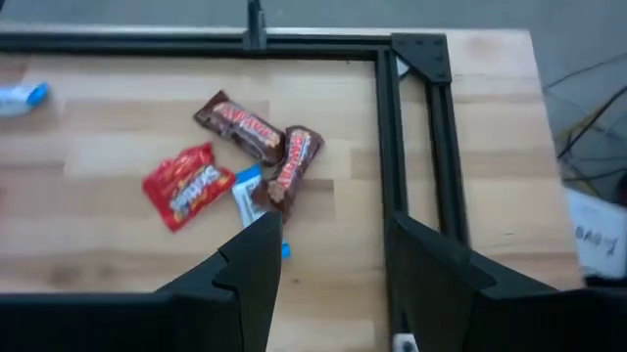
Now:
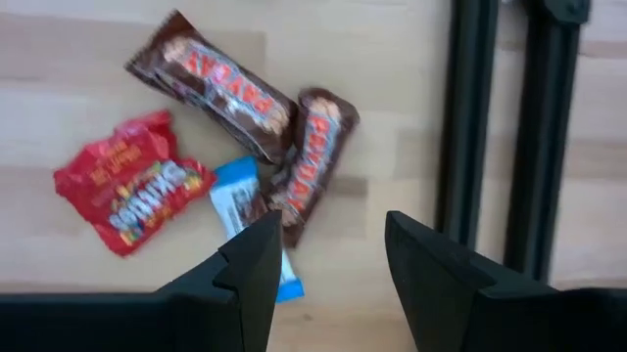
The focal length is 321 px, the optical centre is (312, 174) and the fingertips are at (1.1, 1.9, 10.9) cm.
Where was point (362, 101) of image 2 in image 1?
[326, 133]
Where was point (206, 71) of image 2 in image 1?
[234, 116]
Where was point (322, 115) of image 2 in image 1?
[299, 136]
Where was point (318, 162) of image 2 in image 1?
[297, 161]
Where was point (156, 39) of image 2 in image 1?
[209, 102]
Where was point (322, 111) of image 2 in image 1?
[299, 134]
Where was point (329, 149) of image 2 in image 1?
[304, 153]
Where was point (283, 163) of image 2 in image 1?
[276, 164]
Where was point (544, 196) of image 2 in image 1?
[452, 192]
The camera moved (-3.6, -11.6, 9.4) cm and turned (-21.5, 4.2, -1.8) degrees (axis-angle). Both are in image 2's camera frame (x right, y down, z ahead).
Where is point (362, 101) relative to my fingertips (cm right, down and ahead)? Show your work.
Match in image 1: (326, 133)
Lens distortion: small
Without the rotation = (326, 133) rotated by (21.5, -4.2, 1.8) degrees = (306, -2)
Shift in y = -2 - 101 = -103 px
Pixels from centre = -2 - 174 = -176 px
Depth = (focal length · move down - pixels from centre · move ahead) / shift = (321 · (-11.6) - (-176) · 9.4) / (-103) = (-3723.6 - (-1654.4)) / (-103) = -2069.2 / (-103) = 20.1 cm
Right of the camera = (x - centre x) · depth / focal length = (362 - 312) · 20.1 / 321 = 3.1 cm
Down from the camera = (y - centre y) · depth / focal length = (101 - 174) · 20.1 / 321 = -4.6 cm
From the fingertips = (right, down, depth) - fingertips = (3.1, -4.6, 20.1) - (1.1, 1.9, 10.9) = (2.0, -6.5, 9.2) cm
Between the fingers? no
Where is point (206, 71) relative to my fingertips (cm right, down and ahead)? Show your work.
Match in image 1: (234, 116)
Lens distortion: small
Without the rotation = (234, 116) rotated by (21.5, -4.2, 1.8) degrees = (198, -31)
Shift in y = -31 - 71 = -102 px
Pixels from centre = -31 - 174 = -205 px
Depth = (focal length · move down - pixels from centre · move ahead) / shift = (321 · (-11.6) - (-205) · 9.4) / (-102) = (-3723.6 - (-1927)) / (-102) = -1796.6 / (-102) = 17.6 cm
Right of the camera = (x - centre x) · depth / focal length = (206 - 312) · 17.6 / 321 = -5.8 cm
Down from the camera = (y - centre y) · depth / focal length = (71 - 174) · 17.6 / 321 = -5.6 cm
From the fingertips = (right, down, depth) - fingertips = (-5.8, -5.6, 17.6) - (1.1, 1.9, 10.9) = (-6.9, -7.5, 6.7) cm
Between the fingers? no
